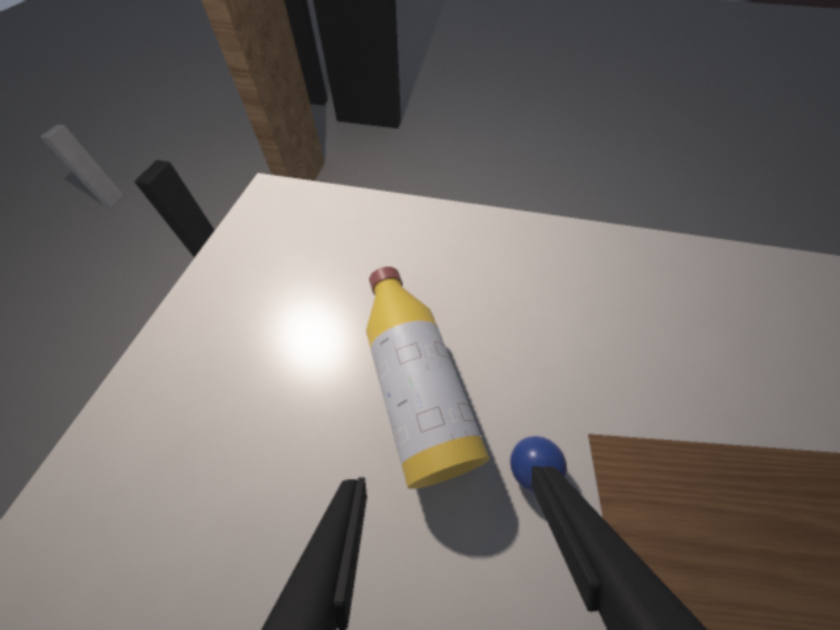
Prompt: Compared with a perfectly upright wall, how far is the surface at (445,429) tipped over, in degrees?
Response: 83

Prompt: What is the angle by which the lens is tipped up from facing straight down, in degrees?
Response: 33

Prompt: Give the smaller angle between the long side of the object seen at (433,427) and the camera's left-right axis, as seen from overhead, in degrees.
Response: 73

